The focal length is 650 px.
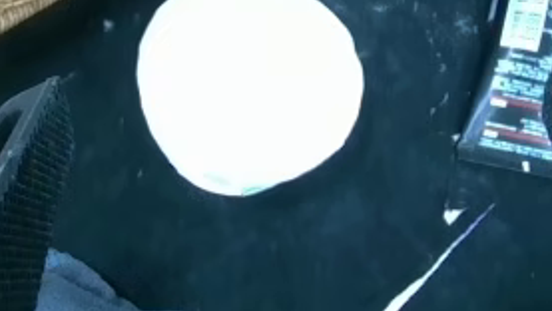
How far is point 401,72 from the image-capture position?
1.160ft

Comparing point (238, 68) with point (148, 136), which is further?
point (148, 136)

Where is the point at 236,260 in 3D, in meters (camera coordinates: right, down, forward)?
(-0.019, 0.048, 0.304)

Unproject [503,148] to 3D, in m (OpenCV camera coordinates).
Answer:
(0.119, -0.004, 0.344)

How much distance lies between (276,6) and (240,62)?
0.110 feet

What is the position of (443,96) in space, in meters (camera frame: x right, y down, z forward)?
(0.091, -0.033, 0.354)

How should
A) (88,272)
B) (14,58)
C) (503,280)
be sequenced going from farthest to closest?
(503,280), (14,58), (88,272)

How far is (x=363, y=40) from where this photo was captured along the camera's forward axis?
354 millimetres

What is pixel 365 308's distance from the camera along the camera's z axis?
310mm

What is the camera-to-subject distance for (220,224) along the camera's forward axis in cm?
30.7

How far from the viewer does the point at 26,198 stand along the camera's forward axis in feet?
0.337

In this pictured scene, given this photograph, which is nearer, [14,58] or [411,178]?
[14,58]

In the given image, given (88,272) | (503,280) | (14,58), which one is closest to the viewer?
(88,272)

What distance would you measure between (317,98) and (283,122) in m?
0.021

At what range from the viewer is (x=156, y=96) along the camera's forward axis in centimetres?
28.0

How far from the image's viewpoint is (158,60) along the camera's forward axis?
28.3 cm

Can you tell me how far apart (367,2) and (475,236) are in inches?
5.48

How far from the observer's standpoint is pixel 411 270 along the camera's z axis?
12.64 inches

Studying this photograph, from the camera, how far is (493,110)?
342mm

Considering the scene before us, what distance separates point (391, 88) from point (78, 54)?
0.540 feet

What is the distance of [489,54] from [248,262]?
17.3 cm

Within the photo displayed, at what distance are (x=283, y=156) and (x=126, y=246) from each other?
0.272 ft

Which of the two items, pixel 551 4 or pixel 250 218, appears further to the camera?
pixel 551 4
